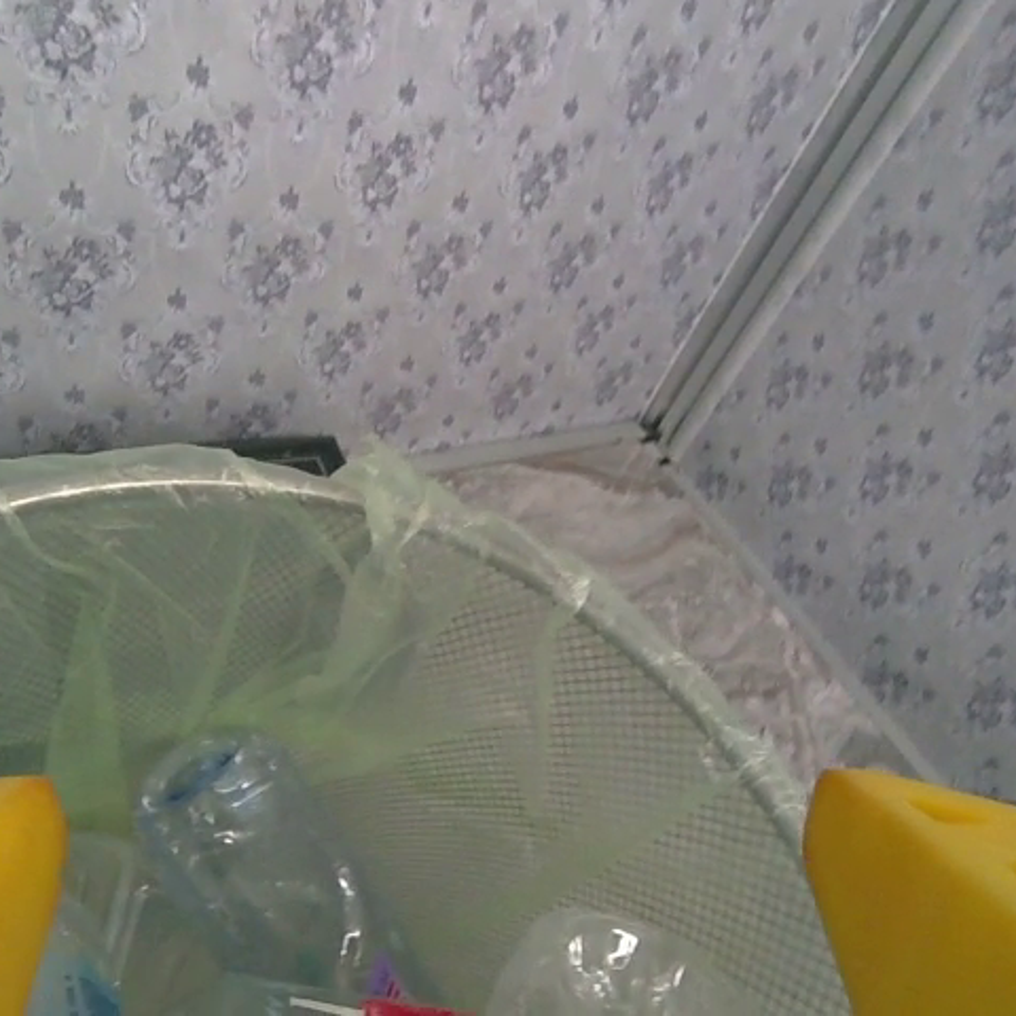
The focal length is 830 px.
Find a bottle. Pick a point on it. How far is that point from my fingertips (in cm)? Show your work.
Where the fingertips would meet: pixel (430, 821), depth ≈ 9.3 cm
Bottle: pixel (246, 851), depth ≈ 26.1 cm
Ahead = object depth - fingertip depth = 26.1 - 9.3 = 16.8 cm
Right of the fingertips ≈ -5.6 cm
Down from the fingertips ≈ 7.3 cm
Straight-line distance = √(ahead² + right² + down²) = √(16.8² + (-5.6)² + 7.3²) = 19.2 cm
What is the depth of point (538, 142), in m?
0.516
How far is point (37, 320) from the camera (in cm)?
45.1
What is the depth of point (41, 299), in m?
0.442
